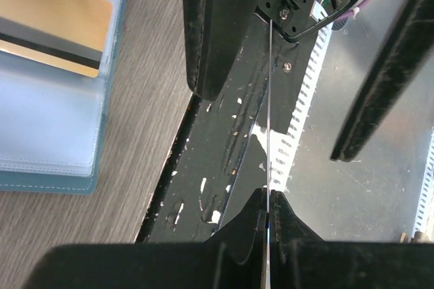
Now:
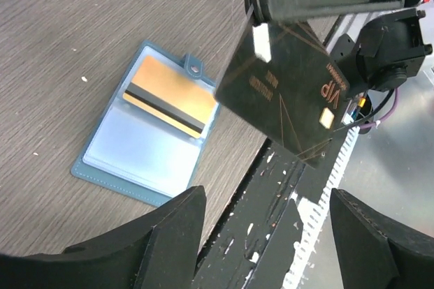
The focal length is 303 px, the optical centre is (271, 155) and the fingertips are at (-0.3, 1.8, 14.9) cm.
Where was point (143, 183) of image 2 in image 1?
[22, 168]
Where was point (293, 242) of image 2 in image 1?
[262, 186]
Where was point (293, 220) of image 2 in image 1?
[258, 161]
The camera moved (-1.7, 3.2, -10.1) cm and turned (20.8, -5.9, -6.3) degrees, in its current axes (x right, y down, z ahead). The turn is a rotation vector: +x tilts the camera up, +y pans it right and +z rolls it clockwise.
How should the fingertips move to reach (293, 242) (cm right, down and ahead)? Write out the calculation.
Same point in image 1: (262, 186)
Lens distortion: small
With the camera's turn undone = (262, 186) rotated by (-20.8, 5.9, 6.3) degrees = (284, 307)
Disparity in y = 307 - 242 = 65 px
Pixels from centre = 307 - 155 = 152 px
Depth = (focal length * move down - pixels from centre * move ahead) / disparity = (303 * 3.2 - 152 * (-10.1)) / 65 = (969.6 - (-1535.2)) / 65 = 2504.8 / 65 = 38.5 cm
Right of the camera = (x - centre x) * depth / focal length = (293 - 271) * 38.5 / 303 = 2.8 cm
Down from the camera = (y - centre y) * depth / focal length = (242 - 155) * 38.5 / 303 = 11.1 cm
From the fingertips = (right, down, depth) - fingertips = (2.8, 11.1, 38.5) - (-0.3, 1.8, 14.9) = (3.1, 9.3, 23.6) cm
Between the fingers? no
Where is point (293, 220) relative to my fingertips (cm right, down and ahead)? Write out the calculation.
Same point in image 1: (258, 161)
Lens distortion: small
With the camera's turn undone = (258, 161) rotated by (-20.8, 5.9, 6.3) degrees = (283, 277)
Disparity in y = 277 - 220 = 57 px
Pixels from centre = 277 - 155 = 122 px
Depth = (focal length * move down - pixels from centre * move ahead) / disparity = (303 * 3.2 - 122 * (-10.1)) / 57 = (969.6 - (-1232.2)) / 57 = 2201.8 / 57 = 38.6 cm
Right of the camera = (x - centre x) * depth / focal length = (293 - 271) * 38.6 / 303 = 2.8 cm
Down from the camera = (y - centre y) * depth / focal length = (220 - 155) * 38.6 / 303 = 8.3 cm
From the fingertips = (right, down, depth) - fingertips = (2.8, 8.3, 38.6) - (-0.3, 1.8, 14.9) = (3.1, 6.5, 23.7) cm
Between the fingers? no
